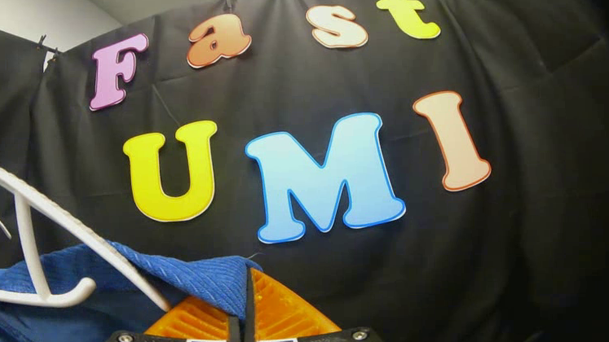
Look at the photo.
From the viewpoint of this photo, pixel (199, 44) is 731 mm away.
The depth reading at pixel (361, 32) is 701 mm.
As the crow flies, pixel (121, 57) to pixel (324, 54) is 769 mm.
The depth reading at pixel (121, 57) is 732 mm.
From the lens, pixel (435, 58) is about 672 mm away.
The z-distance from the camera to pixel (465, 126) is 623 mm.
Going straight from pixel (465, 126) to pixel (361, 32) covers 443 mm.
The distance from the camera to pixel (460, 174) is 608 mm.
